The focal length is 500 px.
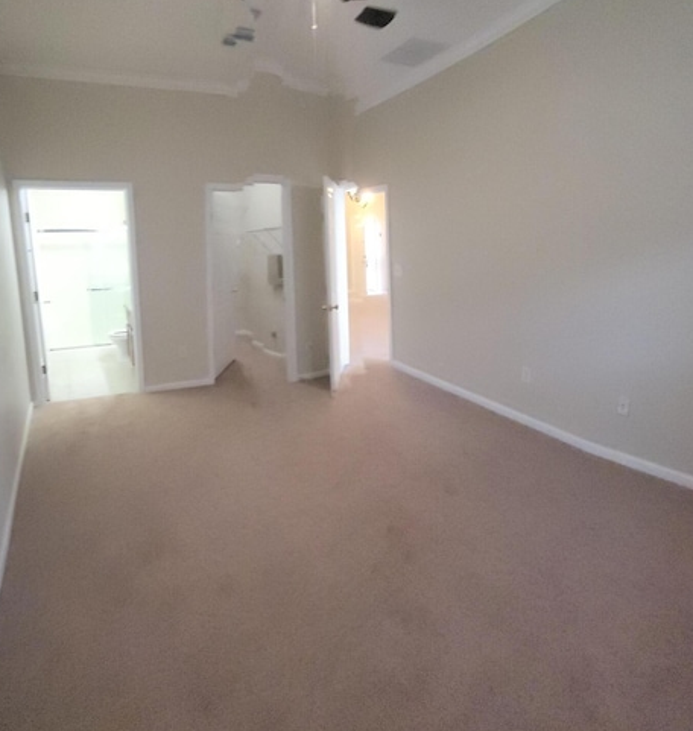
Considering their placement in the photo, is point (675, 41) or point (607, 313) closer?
point (675, 41)

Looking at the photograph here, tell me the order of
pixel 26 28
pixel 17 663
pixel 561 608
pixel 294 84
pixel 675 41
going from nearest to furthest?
pixel 17 663 < pixel 561 608 < pixel 675 41 < pixel 26 28 < pixel 294 84

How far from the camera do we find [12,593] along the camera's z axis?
1968 mm

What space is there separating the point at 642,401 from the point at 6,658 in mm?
3421

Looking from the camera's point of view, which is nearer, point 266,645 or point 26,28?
point 266,645

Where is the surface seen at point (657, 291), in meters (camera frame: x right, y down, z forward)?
(1.73, -0.43, 3.01)

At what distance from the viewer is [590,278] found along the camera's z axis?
335 centimetres

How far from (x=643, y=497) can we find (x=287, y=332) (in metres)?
3.41

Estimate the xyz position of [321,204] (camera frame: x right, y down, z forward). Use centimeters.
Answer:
(-28, -166, 509)

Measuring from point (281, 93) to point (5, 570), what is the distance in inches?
187

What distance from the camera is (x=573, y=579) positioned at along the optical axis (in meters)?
2.21

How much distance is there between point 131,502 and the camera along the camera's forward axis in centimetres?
273

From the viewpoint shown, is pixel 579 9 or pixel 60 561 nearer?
pixel 60 561

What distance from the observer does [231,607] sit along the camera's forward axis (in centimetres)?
195

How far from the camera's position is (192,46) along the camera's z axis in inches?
148

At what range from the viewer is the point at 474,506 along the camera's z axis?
2.77 m

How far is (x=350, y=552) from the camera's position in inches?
91.7

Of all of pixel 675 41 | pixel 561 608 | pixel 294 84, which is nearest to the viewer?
pixel 561 608

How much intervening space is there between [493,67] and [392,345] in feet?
9.03

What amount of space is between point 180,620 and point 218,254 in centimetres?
430

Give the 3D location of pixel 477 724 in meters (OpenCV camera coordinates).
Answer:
(0.38, 1.05, 1.53)

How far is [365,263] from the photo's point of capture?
1103 centimetres

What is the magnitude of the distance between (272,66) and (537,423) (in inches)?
157
